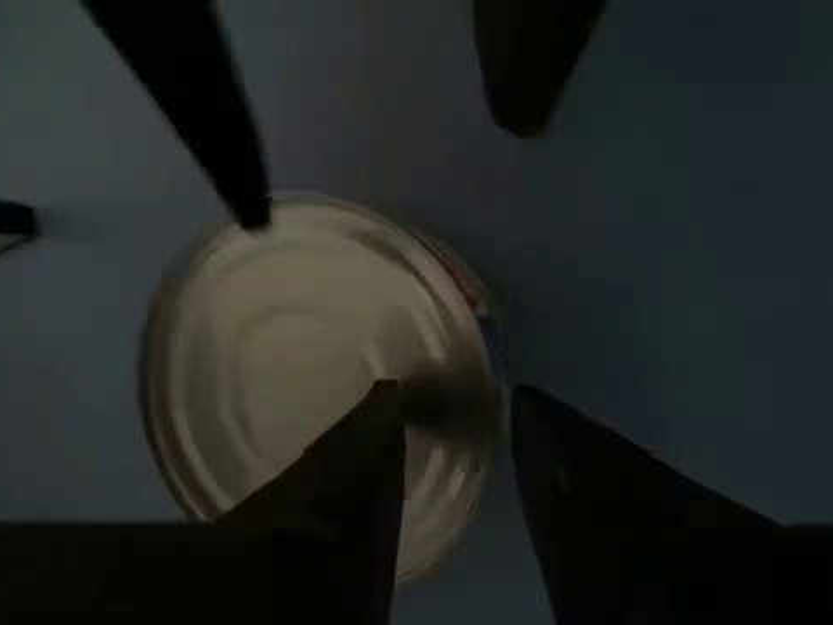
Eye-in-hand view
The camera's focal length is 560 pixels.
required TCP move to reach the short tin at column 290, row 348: 3.7 centimeters to the left, 0.8 centimeters up and 1.5 centimeters forward
